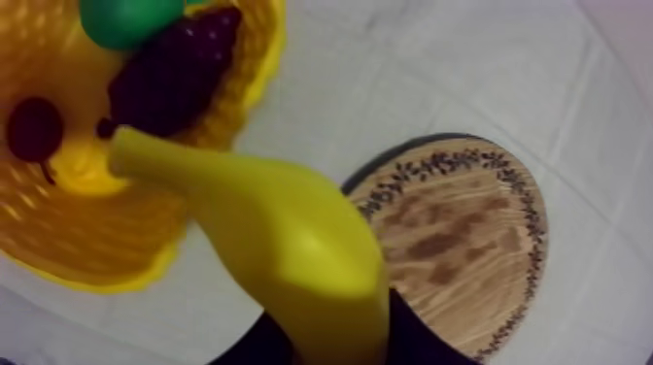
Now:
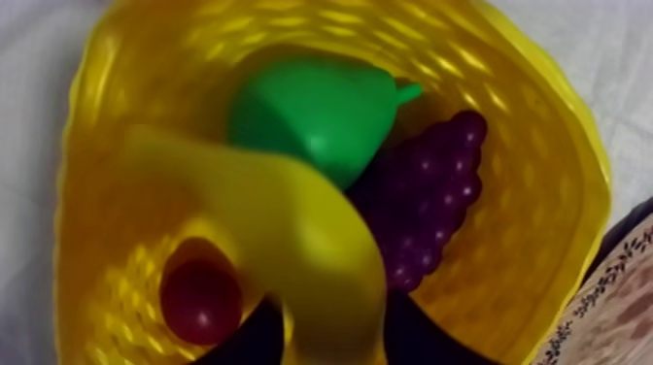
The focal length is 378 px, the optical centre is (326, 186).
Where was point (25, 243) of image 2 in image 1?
out of view
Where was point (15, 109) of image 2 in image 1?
out of view
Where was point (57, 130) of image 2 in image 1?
out of view
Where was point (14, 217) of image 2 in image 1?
out of view
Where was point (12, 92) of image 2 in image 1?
out of view
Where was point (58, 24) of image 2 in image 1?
out of view
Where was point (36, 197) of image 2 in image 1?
out of view
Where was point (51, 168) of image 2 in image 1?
out of view
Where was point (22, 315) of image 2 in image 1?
out of view
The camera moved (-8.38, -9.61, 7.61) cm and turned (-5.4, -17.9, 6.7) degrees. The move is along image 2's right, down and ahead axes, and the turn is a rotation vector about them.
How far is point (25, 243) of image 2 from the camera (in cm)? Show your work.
Same point in image 1: out of view, so can't triangulate
Depth ≈ 23.0 cm
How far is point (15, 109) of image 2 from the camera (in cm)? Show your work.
Same point in image 1: out of view, so can't triangulate
Depth ≈ 19.7 cm
